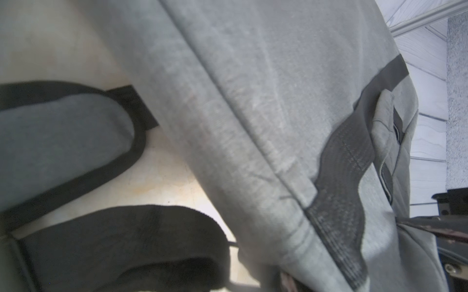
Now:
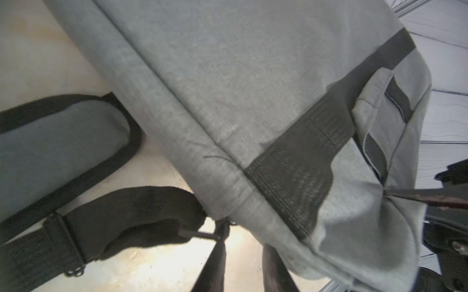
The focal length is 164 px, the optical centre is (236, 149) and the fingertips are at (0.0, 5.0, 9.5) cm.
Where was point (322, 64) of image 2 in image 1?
[346, 82]
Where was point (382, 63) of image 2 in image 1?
[384, 85]
